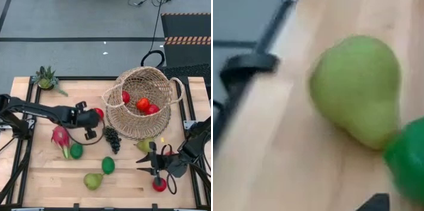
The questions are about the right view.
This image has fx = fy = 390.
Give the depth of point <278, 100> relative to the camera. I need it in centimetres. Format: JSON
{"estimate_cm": 39.3}
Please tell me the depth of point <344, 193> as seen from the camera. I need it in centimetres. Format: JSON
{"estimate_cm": 29.5}
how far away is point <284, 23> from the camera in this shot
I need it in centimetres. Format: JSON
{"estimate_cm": 50.7}
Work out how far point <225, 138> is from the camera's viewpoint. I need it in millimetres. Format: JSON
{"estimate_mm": 363}
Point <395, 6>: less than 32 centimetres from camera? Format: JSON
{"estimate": false}
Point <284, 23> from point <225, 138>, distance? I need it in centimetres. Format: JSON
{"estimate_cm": 19.9}
